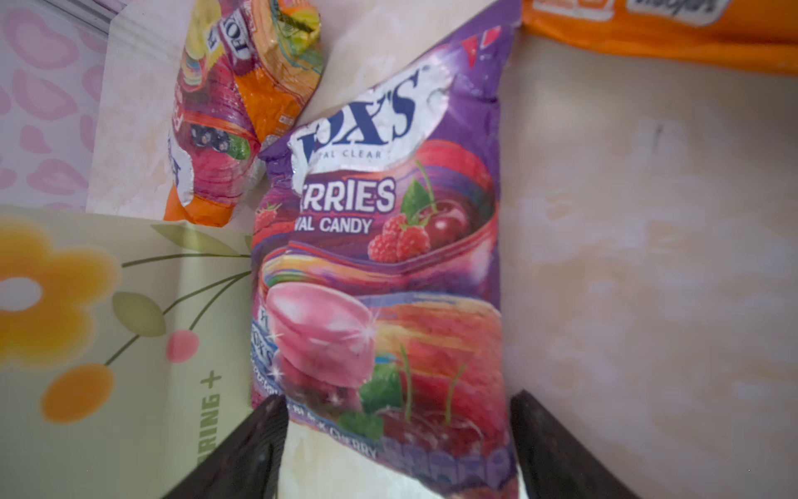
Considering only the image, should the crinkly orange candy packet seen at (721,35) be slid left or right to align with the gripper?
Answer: left
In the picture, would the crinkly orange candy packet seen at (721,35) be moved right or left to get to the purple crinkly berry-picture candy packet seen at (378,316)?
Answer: left
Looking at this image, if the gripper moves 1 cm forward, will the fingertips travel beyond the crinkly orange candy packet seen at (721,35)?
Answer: nope
